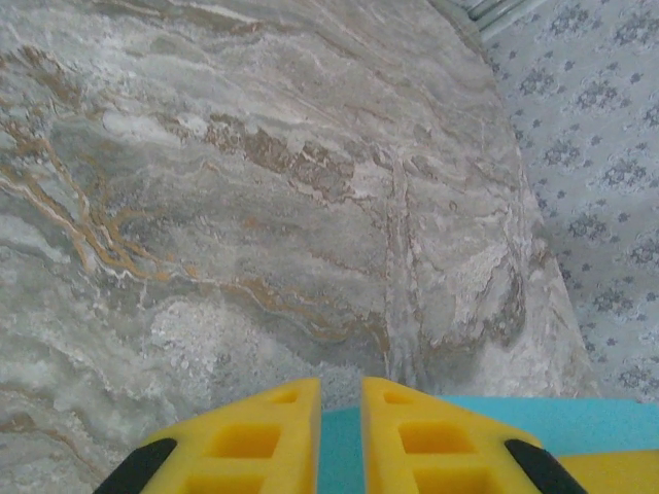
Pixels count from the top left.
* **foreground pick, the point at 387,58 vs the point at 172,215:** point at 172,215
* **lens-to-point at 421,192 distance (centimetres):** 37.5
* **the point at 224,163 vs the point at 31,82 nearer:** point at 31,82
